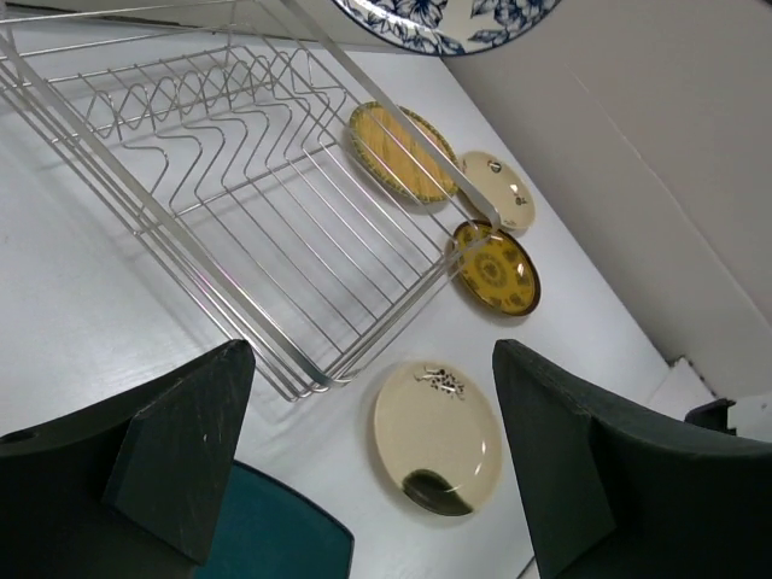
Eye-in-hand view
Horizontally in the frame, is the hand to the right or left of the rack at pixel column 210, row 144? right
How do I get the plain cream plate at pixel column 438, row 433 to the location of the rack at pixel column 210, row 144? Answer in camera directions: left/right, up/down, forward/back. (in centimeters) 24.3 left; 30.2 up; 4.2 forward
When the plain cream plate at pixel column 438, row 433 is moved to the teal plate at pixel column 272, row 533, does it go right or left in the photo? left
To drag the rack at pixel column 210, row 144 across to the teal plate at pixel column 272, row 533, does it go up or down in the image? down
